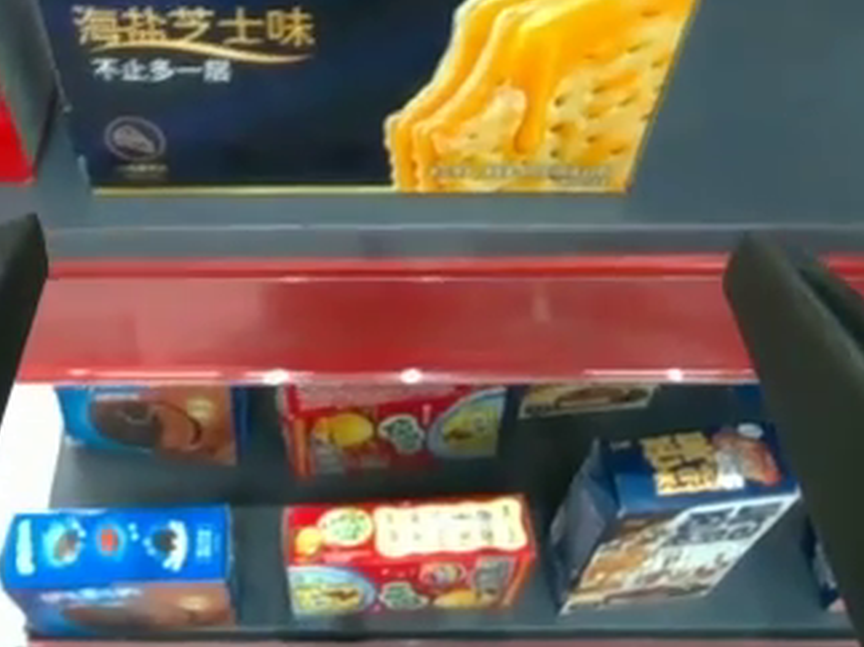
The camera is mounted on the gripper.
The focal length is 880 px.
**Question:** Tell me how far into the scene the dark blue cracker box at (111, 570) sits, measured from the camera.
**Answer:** 0.445 m

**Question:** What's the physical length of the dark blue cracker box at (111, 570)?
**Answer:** 0.119 m

